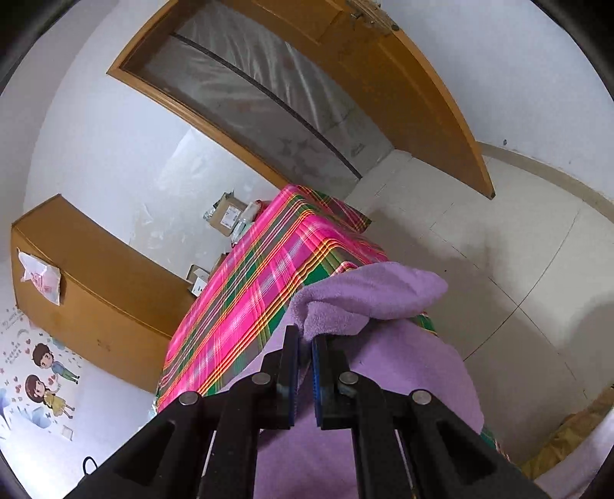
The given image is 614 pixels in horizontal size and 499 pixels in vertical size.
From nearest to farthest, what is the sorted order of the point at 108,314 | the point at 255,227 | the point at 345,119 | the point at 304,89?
the point at 255,227
the point at 108,314
the point at 304,89
the point at 345,119

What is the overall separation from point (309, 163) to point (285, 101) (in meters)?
0.507

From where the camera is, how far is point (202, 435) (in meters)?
0.057

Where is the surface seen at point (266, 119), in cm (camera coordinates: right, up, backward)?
(-26.5, 103.1, -136.8)

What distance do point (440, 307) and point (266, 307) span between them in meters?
0.754

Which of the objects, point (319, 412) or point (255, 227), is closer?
point (319, 412)

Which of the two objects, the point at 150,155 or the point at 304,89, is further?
the point at 304,89

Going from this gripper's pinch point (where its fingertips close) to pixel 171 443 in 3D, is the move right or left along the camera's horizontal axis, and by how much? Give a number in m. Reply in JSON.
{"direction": "left", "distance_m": 0.039}

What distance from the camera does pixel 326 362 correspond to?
0.094 metres

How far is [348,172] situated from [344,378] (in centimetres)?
183.8

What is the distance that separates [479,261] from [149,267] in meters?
1.913

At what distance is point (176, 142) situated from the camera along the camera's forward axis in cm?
109.5

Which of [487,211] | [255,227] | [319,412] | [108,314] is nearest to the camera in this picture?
[319,412]

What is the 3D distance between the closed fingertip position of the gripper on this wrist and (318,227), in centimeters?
25.2

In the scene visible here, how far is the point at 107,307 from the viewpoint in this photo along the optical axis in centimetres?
94.8

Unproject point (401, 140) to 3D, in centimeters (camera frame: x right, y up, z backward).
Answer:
(65.5, 88.1, -133.0)

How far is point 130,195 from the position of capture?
118.0cm

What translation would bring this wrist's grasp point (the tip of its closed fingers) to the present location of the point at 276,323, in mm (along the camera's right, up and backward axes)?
(-40, -36, -182)

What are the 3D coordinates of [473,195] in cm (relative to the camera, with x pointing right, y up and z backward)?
(82.2, 35.9, -88.8)

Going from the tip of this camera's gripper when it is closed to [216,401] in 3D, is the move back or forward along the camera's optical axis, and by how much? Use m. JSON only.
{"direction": "back", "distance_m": 0.059}

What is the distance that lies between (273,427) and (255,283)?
37.6cm

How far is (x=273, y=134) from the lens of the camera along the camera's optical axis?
1.438 m

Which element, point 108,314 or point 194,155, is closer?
point 108,314

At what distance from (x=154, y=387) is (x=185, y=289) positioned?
84.9 cm

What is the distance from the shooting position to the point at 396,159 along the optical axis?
1.535 metres

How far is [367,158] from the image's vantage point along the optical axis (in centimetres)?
166.1

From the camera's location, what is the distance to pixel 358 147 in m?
1.602
